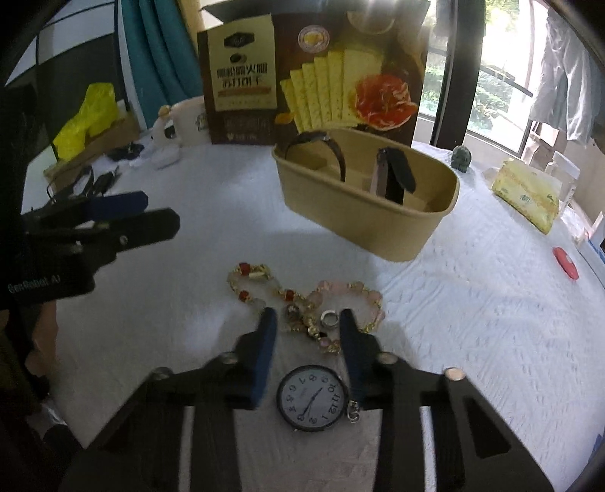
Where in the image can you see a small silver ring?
(330, 318)

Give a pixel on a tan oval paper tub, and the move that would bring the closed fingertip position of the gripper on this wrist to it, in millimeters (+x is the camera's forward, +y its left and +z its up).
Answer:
(378, 223), offset (29, -51, 58)

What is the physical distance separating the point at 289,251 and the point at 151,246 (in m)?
0.138

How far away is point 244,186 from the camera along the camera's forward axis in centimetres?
25.3

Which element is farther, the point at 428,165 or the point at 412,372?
the point at 428,165

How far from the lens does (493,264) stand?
0.172m

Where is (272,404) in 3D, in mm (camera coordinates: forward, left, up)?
(110, 19, -85)

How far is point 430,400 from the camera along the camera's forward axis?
0.202ft

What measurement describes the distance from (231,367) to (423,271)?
0.520 feet

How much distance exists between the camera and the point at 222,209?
225mm

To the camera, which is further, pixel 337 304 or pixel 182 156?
pixel 182 156

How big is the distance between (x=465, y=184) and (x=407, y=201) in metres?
0.144

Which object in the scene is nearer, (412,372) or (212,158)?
(412,372)

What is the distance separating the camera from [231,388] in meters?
0.063

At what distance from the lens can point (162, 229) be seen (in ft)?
0.376

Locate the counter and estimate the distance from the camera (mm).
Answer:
(473, 302), 147 mm

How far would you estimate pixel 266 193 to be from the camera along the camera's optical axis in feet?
0.795

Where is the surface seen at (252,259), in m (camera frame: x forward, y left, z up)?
(0.181, 0.042, -0.005)

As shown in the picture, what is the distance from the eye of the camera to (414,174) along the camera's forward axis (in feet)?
0.712

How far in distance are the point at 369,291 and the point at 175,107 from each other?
0.451 m
